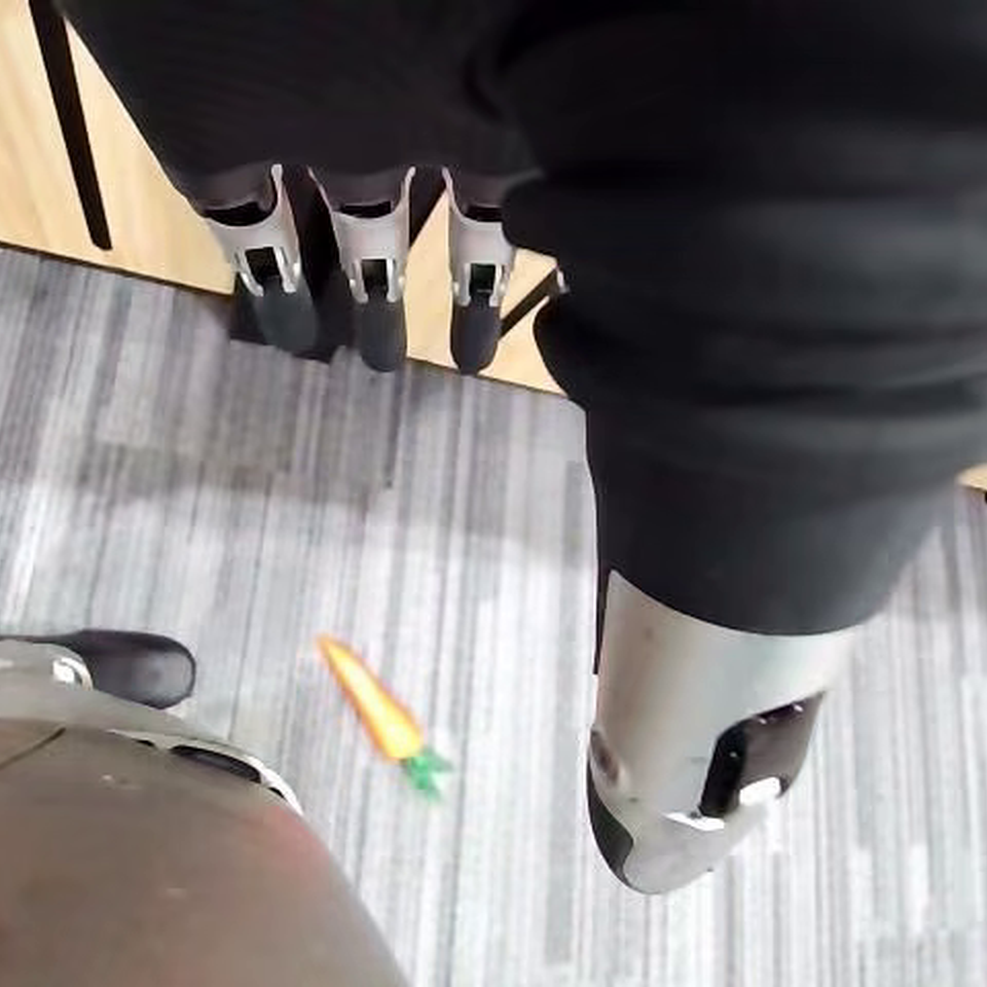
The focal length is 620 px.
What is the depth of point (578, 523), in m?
0.767
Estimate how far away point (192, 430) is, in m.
0.622
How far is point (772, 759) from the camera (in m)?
0.087
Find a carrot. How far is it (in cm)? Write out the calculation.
Pixel: (393, 728)
Opposite edges: (323, 636), (439, 791)
Apparent size = √((439 - 323)² + (791 - 636)²) = 194 px
True size ≈ 20.1 cm
Distance from the camera = focal length × true size / apparent size = 620 × 20.1 / 194 = 64.2 cm
